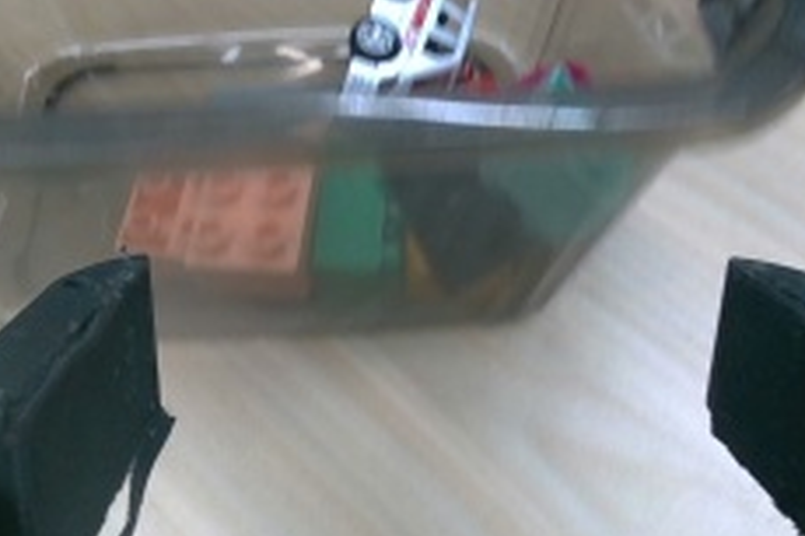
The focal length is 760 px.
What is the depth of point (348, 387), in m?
0.238
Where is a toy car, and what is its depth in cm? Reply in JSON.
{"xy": [411, 36], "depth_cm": 24.7}
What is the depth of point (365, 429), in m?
0.232
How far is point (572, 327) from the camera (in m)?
0.247
